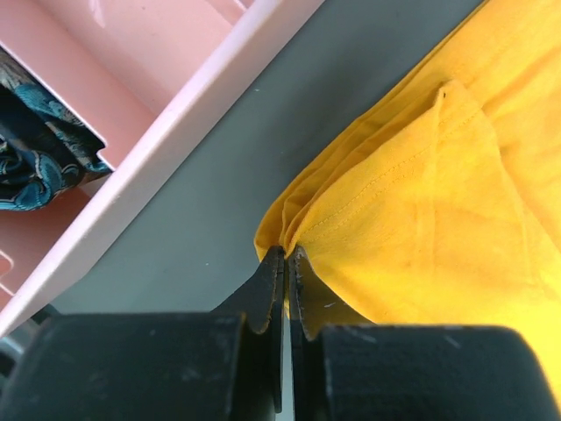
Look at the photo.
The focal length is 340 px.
How much farther than the surface at [60, 133] is the surface at [303, 212] from the camera, in cm? A rough figure will do. Write numbers in words.
five centimetres
Camera-wise, the surface at [215, 154] or the surface at [240, 68], which is closer?
the surface at [240, 68]
From this vantage point, how far off is the surface at [429, 19], in cm? A rough figure will do. Write numbers in words.
sixteen centimetres
